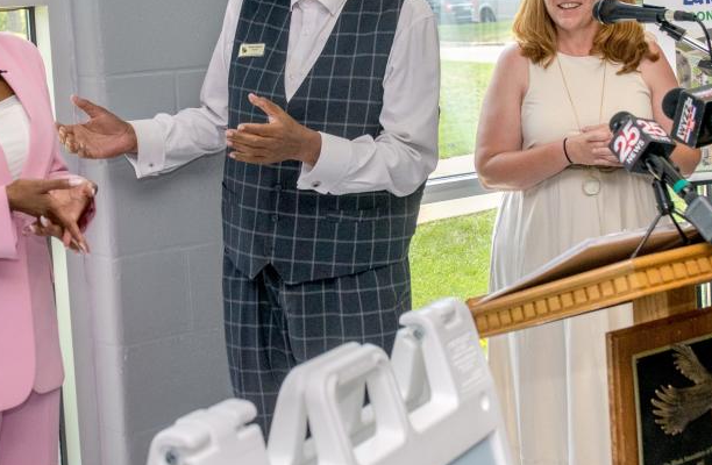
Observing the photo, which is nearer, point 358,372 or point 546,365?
point 358,372

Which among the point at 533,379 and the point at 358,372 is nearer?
the point at 358,372

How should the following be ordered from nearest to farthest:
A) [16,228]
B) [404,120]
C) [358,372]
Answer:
[358,372] < [16,228] < [404,120]

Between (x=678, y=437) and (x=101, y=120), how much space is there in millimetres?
1278

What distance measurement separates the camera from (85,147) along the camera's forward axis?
2.66m

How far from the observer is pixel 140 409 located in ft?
9.91

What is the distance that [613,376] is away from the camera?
1.95 meters

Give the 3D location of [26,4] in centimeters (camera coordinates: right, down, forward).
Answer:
(-66, -46, 289)

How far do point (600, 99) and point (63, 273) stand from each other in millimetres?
1235

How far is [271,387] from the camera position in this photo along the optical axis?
2841 mm

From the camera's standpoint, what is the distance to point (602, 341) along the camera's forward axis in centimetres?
304

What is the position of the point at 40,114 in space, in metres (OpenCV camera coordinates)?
(-0.53, -0.20, 2.42)

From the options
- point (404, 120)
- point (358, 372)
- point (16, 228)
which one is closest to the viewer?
point (358, 372)

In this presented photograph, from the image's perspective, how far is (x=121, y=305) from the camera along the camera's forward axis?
2982 millimetres

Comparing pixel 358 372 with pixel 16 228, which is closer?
pixel 358 372

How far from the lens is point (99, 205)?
2.96 m

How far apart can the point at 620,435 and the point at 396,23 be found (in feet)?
3.54

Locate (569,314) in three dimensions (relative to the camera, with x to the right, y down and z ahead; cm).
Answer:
(27, 11, 179)

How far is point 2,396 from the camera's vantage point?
7.46ft

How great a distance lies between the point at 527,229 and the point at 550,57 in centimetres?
39

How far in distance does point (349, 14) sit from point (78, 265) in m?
0.82

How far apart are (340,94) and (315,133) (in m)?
0.22

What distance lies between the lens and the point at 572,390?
9.97 feet
